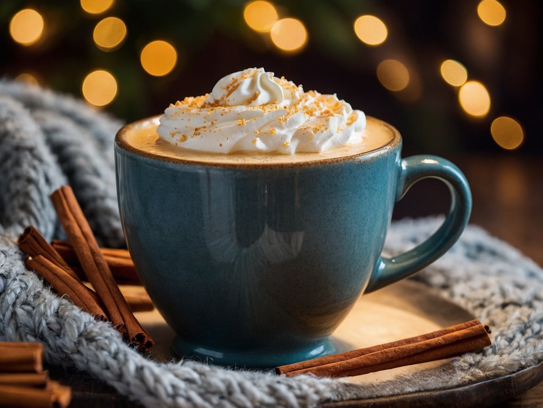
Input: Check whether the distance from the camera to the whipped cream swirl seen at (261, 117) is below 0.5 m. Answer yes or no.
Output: yes
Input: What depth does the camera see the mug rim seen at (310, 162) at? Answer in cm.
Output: 33.9 cm
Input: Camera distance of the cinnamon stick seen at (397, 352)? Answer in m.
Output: 0.364 m
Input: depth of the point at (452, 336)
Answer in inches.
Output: 14.6 in
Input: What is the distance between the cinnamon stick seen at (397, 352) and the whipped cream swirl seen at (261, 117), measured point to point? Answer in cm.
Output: 9.5 cm
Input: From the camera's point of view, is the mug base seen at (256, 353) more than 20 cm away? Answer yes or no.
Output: yes
